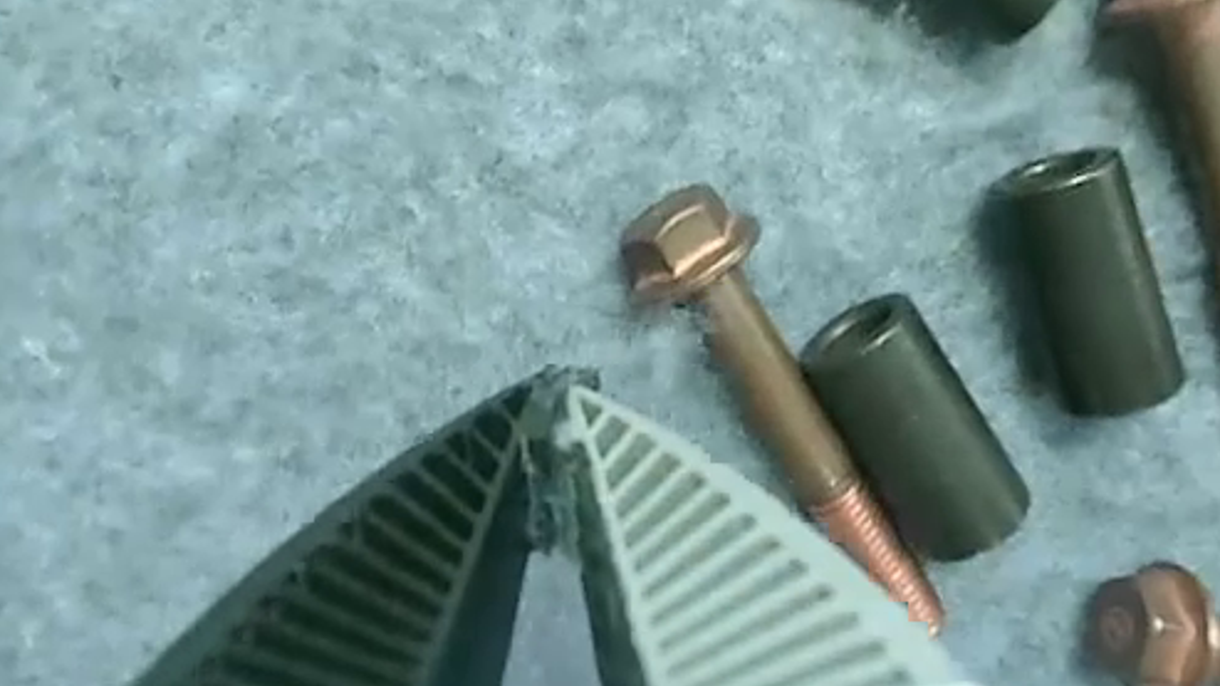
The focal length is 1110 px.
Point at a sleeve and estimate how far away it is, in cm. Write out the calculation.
Pixel: (919, 424)
Edges: (841, 314), (988, 549)
Span in the image = sqrt((988 - 841)**2 + (549 - 314)**2) = 277 px
Real span ~ 3.7 cm
Depth = focal length * real span / span in the image = 1110 * 3.7 / 277 = 14.8 cm
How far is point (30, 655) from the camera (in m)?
0.16
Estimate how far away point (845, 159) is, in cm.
15.9
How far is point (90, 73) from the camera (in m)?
0.15
